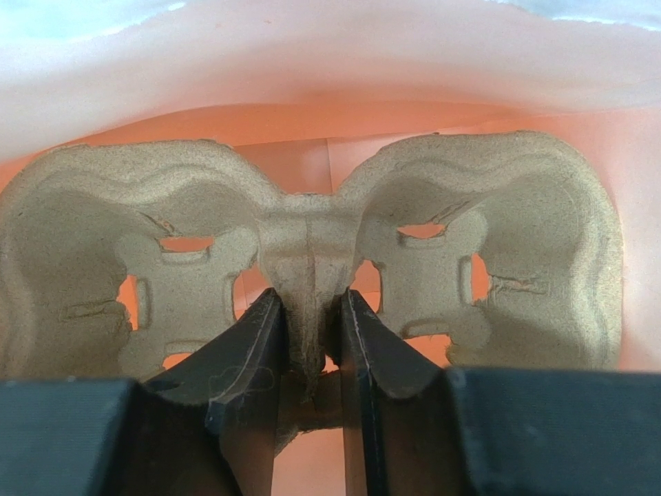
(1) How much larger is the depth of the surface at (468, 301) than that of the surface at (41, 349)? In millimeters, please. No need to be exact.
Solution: 47 mm
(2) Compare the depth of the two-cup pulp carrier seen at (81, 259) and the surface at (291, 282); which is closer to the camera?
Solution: the surface at (291, 282)
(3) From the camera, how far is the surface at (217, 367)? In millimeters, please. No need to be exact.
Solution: 81 mm
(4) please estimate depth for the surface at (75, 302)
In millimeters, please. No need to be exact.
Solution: 148 mm
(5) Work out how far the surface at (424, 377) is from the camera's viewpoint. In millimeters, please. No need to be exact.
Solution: 76 mm
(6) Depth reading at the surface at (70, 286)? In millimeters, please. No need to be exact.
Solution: 145 mm
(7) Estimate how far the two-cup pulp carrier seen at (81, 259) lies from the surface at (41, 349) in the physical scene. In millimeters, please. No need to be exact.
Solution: 31 mm
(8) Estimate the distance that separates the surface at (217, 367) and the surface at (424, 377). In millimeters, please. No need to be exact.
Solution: 37 mm
